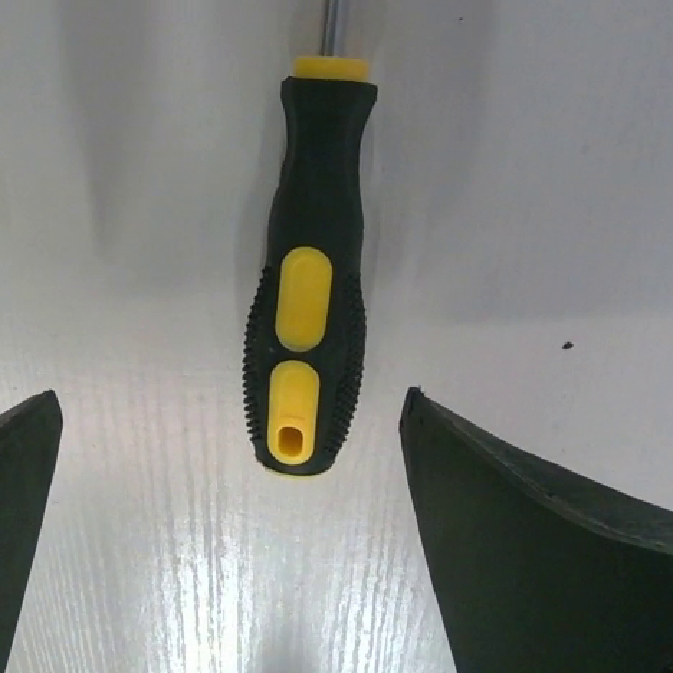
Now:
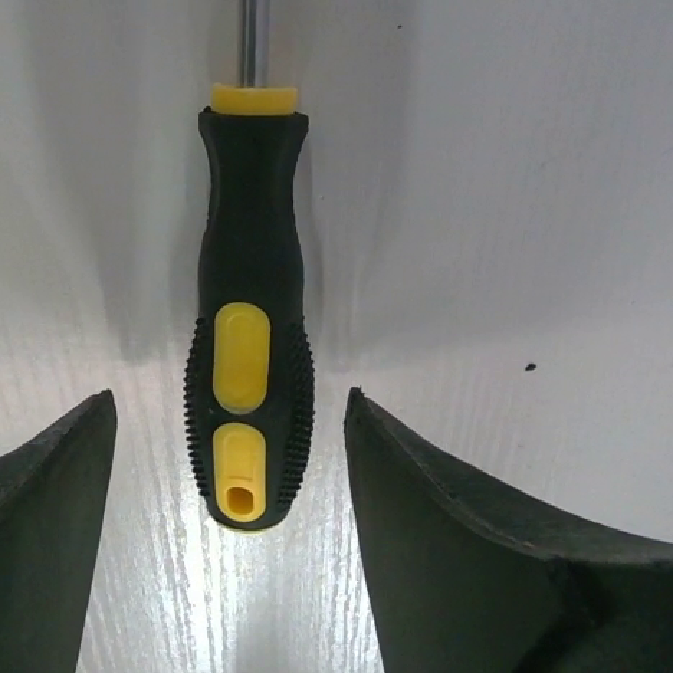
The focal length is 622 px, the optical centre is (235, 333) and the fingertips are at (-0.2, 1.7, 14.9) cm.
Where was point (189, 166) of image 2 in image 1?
[264, 136]
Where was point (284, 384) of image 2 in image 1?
[340, 328]
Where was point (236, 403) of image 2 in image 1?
[296, 341]
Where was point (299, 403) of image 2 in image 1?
[354, 347]
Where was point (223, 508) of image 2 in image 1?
[273, 450]
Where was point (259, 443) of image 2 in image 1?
[314, 382]
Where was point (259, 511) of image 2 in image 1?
[307, 453]
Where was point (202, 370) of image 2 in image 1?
[265, 313]
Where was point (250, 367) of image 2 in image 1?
[312, 307]
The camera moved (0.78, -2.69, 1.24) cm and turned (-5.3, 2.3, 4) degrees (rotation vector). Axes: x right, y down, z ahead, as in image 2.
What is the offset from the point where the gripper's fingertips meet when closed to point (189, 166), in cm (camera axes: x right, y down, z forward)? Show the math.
In image 1: (264, 136)
Lens distortion: small
Corrected for the turn = (264, 136) rotated by (5.3, -2.3, -4) degrees = (223, 70)
Shift in y = 70 - 166 = -96 px
Pixels from centre = 70 - 333 = -263 px
Depth = (focal length * move down - pixels from centre * move ahead) / shift = (622 * (-2.69) - (-263) * 1.24) / (-96) = (-1673.18 - (-326.12)) / (-96) = -1347.06 / (-96) = 14.0 cm
Right of the camera = (x - centre x) * depth / focal length = (189 - 235) * 14.0 / 622 = -1.0 cm
Down from the camera = (y - centre y) * depth / focal length = (166 - 333) * 14.0 / 622 = -3.8 cm
From the fingertips = (right, down, depth) - fingertips = (-1.0, -3.8, 14.0) - (-0.2, 1.7, 14.9) = (-0.8, -5.5, -0.9) cm
Between the fingers? no
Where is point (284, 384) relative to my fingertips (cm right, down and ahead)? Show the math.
In image 1: (340, 328)
Lens distortion: small
Corrected for the turn = (340, 328) rotated by (5.3, -2.3, -4) degrees = (312, 264)
Shift in y = 264 - 384 = -120 px
Pixels from centre = 264 - 333 = -69 px
Depth = (focal length * move down - pixels from centre * move ahead) / shift = (622 * (-2.69) - (-69) * 1.24) / (-120) = (-1673.18 - (-85.56)) / (-120) = -1587.62 / (-120) = 13.2 cm
Right of the camera = (x - centre x) * depth / focal length = (284 - 235) * 13.2 / 622 = 1.0 cm
Down from the camera = (y - centre y) * depth / focal length = (384 - 333) * 13.2 / 622 = 1.1 cm
From the fingertips = (right, down, depth) - fingertips = (1.0, 1.1, 13.2) - (-0.2, 1.7, 14.9) = (1.2, -0.6, -1.7) cm
Between the fingers? maybe
